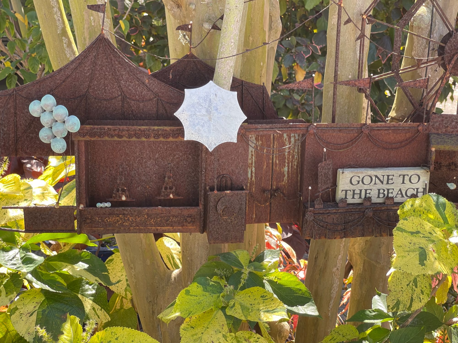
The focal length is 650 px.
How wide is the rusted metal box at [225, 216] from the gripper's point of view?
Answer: 0.08 meters.
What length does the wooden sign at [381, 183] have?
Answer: 0.19 meters.
